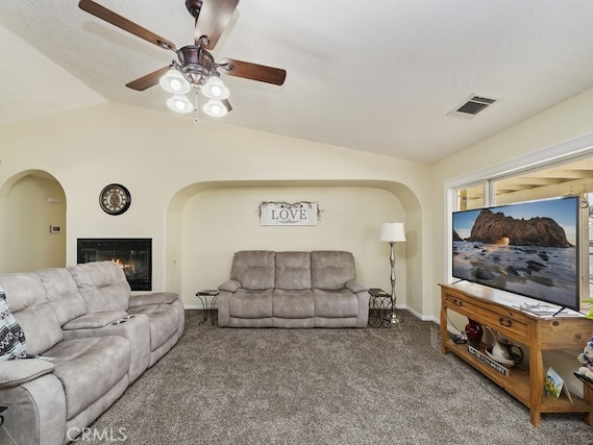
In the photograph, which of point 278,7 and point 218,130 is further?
point 218,130

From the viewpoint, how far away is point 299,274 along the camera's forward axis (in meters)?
3.95

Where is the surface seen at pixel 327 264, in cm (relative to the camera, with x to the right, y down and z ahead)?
(49, 67, 404)

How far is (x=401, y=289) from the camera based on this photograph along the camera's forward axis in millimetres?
4397

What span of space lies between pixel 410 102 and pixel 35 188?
618 cm

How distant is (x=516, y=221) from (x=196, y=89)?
270cm

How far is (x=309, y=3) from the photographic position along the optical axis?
5.04 feet

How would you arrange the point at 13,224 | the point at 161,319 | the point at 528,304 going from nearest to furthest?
1. the point at 528,304
2. the point at 161,319
3. the point at 13,224

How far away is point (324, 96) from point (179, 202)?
9.58 feet

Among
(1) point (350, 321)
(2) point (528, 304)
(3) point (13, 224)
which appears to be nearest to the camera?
(2) point (528, 304)

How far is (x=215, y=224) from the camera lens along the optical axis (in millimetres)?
4401

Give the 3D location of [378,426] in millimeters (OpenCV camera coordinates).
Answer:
(555, 1386, 1727)

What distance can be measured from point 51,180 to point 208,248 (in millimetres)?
3439

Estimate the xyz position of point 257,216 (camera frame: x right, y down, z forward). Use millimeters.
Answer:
(-683, -108, 4409)

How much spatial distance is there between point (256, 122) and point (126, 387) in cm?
322

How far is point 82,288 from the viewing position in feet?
7.97

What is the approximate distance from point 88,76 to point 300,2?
10.2 feet

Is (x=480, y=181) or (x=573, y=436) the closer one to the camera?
(x=573, y=436)

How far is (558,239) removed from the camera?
1788 mm

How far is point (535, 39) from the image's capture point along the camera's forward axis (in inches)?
58.0

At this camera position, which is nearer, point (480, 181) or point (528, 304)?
point (528, 304)

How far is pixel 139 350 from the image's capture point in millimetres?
2165

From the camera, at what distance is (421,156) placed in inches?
141
